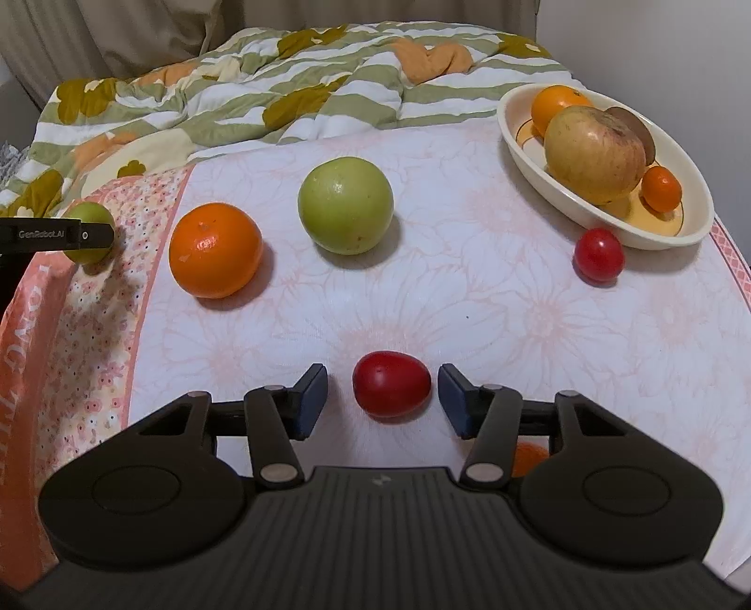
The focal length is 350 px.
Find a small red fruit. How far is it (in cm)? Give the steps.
Position in the image: (389, 382)
Edges: (352, 384), (430, 384)
Size in the image = 430 - 352 = 78 px
True size ≈ 3.4 cm
Distance = focal length × true size / size in the image = 350 × 3.4 / 78 = 15.3 cm
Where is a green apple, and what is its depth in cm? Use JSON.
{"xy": [345, 200], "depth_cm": 17.7}
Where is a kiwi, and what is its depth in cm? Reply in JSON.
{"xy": [632, 121], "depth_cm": 22.1}
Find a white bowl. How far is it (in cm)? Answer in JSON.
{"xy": [515, 104], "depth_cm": 24.8}
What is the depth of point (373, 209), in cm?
18.1
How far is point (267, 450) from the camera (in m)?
0.066
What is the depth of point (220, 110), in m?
0.647
